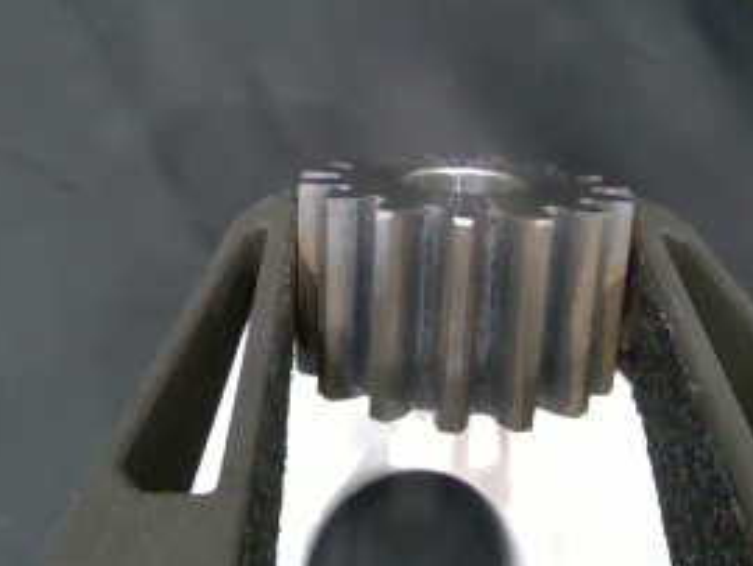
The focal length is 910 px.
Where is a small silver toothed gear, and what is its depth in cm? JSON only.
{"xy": [464, 255], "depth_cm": 10.1}
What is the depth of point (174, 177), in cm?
21.4
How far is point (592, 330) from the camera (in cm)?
10.7
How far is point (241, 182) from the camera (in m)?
0.216
